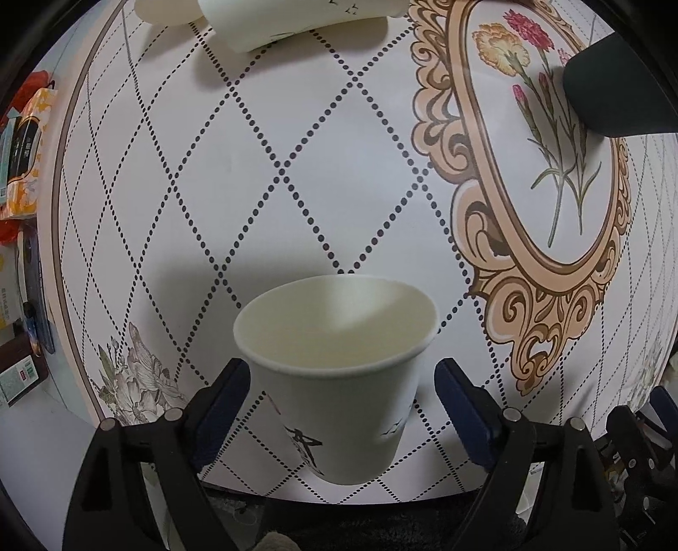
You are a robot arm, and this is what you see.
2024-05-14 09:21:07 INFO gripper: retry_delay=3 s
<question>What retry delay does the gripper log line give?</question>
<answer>The log line gives a retry delay of 3 s.</answer>
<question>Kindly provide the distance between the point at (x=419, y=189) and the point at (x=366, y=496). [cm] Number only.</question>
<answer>24.0</answer>
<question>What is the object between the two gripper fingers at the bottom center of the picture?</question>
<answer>It is a white paper cup.</answer>
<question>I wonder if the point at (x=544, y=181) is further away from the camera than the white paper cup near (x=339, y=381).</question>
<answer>Yes</answer>
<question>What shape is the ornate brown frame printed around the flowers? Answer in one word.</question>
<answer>Oval</answer>
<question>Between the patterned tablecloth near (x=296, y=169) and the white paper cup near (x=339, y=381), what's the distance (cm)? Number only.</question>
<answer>9.8</answer>
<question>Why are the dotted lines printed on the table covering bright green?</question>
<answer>The dotted lines are actually dark, not bright green.</answer>
